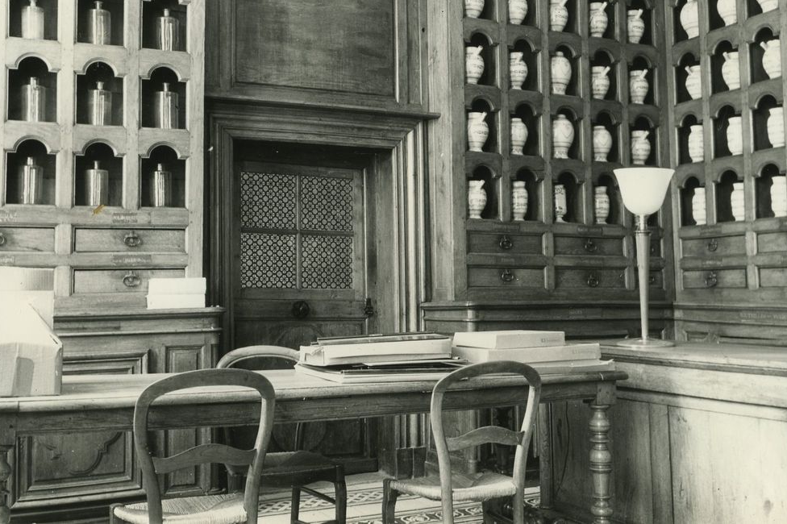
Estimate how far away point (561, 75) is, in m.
5.168
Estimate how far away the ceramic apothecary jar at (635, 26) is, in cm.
541.0
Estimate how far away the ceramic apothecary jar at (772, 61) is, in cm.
471.1
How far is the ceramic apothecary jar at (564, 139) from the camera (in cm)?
515.6
